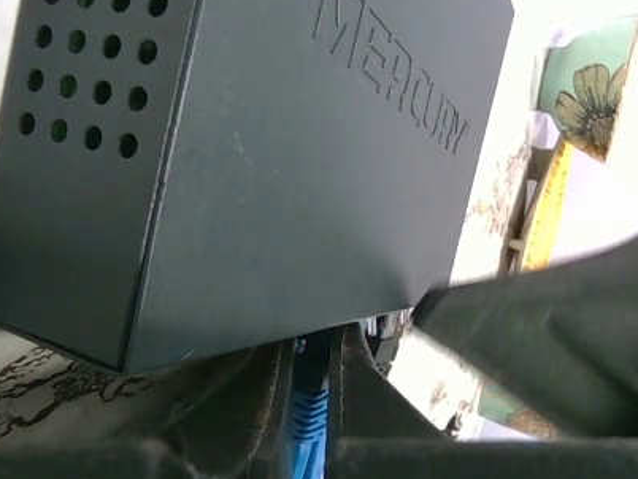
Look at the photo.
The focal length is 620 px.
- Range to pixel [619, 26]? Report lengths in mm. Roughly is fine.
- approx. 459 mm
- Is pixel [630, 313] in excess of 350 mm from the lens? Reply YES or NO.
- NO
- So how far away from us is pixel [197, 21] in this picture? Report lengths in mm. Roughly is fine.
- approx. 64 mm
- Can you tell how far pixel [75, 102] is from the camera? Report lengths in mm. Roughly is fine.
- approx. 68 mm
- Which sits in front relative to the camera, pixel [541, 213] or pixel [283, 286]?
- pixel [283, 286]
